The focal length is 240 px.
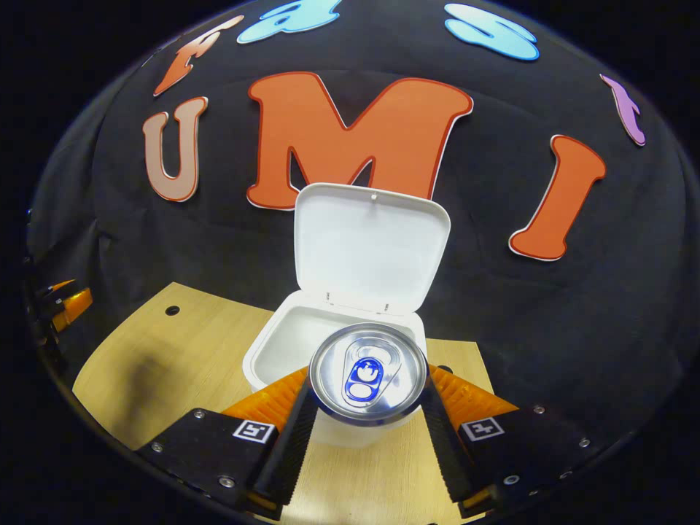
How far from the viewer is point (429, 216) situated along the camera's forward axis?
0.245m

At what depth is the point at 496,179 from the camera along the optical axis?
11.64 inches

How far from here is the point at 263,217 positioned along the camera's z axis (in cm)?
42.2

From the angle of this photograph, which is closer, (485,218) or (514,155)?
(514,155)

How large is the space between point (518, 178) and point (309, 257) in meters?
0.356

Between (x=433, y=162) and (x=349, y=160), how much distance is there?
0.125 metres

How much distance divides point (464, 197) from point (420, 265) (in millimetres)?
160

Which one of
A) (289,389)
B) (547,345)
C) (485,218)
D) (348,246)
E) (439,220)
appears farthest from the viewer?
(547,345)

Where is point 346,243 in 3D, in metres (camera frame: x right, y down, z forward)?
(-0.004, -0.027, 0.292)

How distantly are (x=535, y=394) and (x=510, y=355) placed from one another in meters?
0.226

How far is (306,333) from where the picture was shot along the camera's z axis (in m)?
0.379

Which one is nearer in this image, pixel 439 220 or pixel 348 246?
pixel 439 220

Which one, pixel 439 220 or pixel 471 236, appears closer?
pixel 439 220

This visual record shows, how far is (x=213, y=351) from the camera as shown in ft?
1.612

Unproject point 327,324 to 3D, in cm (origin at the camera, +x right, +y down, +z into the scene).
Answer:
(-3.8, 11.3, 36.7)

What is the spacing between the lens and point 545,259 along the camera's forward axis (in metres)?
0.357

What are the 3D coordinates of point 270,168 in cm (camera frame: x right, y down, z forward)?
(-13.5, -17.9, 35.2)

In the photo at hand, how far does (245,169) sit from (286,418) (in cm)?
41.7

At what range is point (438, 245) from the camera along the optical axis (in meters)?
0.263

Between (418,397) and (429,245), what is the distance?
0.667ft

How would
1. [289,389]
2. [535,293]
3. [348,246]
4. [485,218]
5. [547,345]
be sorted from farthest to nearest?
1. [547,345]
2. [535,293]
3. [485,218]
4. [348,246]
5. [289,389]

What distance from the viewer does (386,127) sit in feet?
0.910

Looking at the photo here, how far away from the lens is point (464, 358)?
55.4 cm
